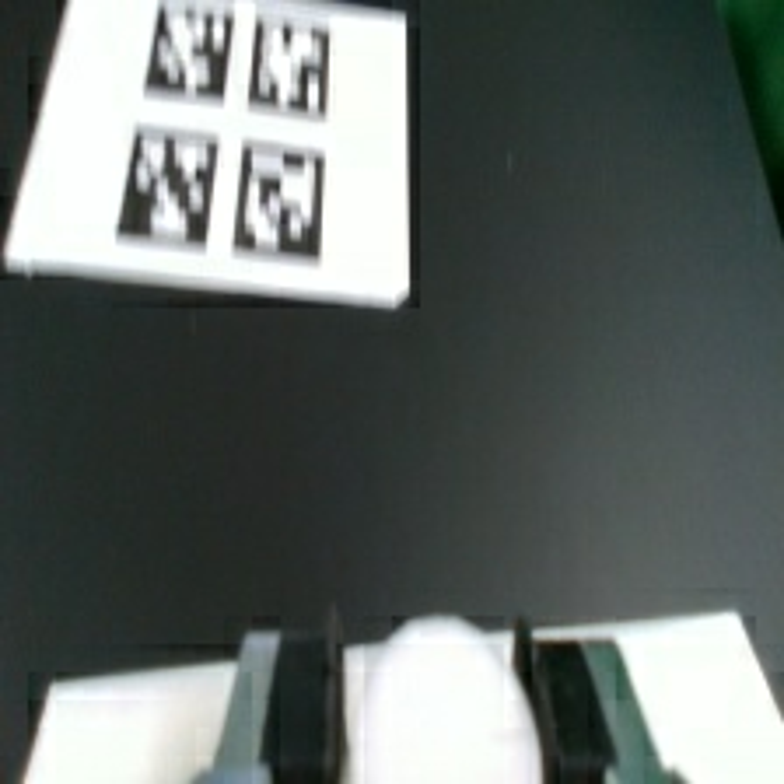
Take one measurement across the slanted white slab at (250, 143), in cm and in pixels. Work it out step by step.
Physical size ~ 20.9 cm
Opposite edges: (41, 125), (407, 158)
Size in the image = sqrt((407 - 41)**2 + (158 - 125)**2) = 367 px
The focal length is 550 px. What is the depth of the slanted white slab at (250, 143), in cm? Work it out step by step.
Distance = focal length * physical size / size in the image = 550 * 20.9 / 367 = 31.3 cm
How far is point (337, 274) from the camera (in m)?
0.304
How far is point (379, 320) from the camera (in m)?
0.299
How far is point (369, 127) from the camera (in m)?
0.340
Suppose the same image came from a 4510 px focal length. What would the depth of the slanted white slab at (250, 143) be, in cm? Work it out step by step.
Distance = focal length * physical size / size in the image = 4510 * 20.9 / 367 = 256.8 cm
